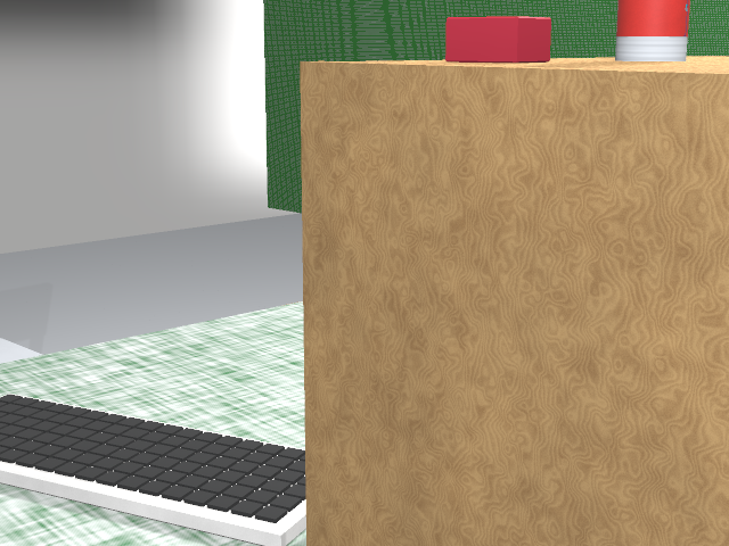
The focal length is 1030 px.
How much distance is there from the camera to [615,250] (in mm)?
440

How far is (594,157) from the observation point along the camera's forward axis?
0.442 meters

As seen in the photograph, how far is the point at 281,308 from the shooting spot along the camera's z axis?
1.275 m

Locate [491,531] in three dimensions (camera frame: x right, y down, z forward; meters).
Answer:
(0.065, 0.132, 0.527)

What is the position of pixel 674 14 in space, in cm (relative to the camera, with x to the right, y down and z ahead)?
(18.9, -15.8, 62.7)

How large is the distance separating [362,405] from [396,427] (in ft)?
0.101

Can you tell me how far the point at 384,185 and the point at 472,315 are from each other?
0.090 meters

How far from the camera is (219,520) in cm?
68.7

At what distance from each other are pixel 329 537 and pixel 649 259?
30.9 cm

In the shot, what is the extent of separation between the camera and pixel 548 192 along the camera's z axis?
465 millimetres

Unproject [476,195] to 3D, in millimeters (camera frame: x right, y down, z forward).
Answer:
(55, -38, 501)

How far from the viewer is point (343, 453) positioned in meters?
0.619

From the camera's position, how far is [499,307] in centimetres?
50.0

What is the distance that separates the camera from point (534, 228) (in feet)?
1.557

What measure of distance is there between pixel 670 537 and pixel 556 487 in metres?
0.063

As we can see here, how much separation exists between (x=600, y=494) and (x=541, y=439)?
0.128ft

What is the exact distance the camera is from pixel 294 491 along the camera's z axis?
0.719m

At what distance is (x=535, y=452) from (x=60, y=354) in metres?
0.720
